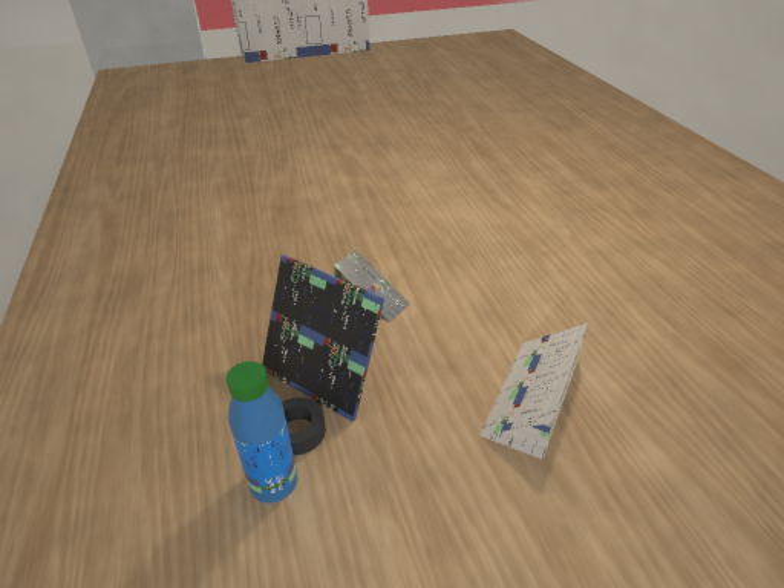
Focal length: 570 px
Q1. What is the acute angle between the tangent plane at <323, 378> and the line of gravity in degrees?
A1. 25 degrees

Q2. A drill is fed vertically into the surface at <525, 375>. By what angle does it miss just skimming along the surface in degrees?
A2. 49 degrees

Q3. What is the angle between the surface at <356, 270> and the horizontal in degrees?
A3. 31 degrees

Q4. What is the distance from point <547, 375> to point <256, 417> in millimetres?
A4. 286 millimeters

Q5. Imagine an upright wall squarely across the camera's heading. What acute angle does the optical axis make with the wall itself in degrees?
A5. 51 degrees

